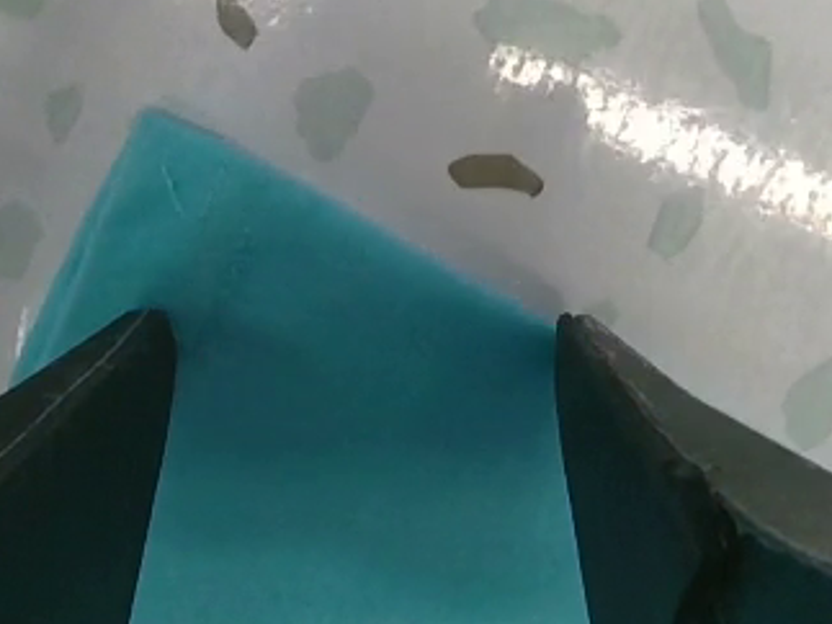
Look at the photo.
Query: How far apart are the fingertips and the turquoise cloth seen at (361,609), in meters? No need to be exact.
Result: Around 0.05 m.
